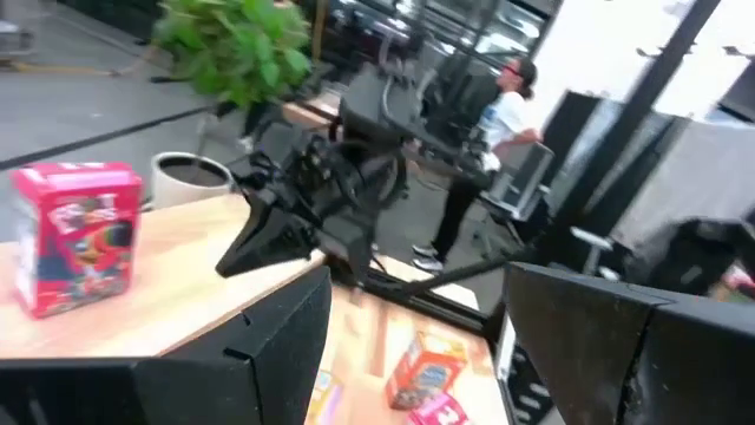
* **L/R of the red cereal box at <77, 198> w.r.t. gripper:** left
* **approach-axis distance from the fingertips to the red cereal box at <77, 198> (m):** 0.17
